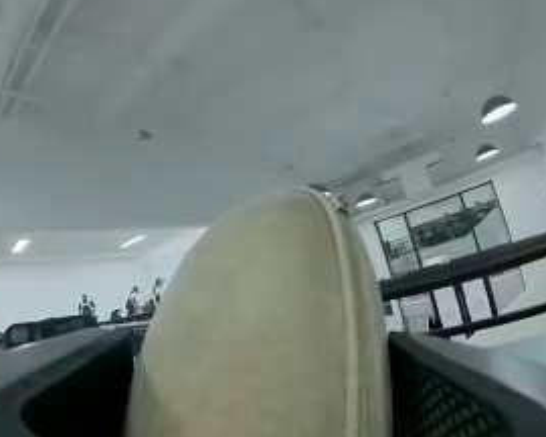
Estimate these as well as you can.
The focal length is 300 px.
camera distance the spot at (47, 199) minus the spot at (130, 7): 1.09 m
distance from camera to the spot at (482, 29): 2.97 m
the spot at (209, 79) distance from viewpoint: 3.28 m
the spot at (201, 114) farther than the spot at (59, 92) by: 1.13 m
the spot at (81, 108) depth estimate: 3.12 m
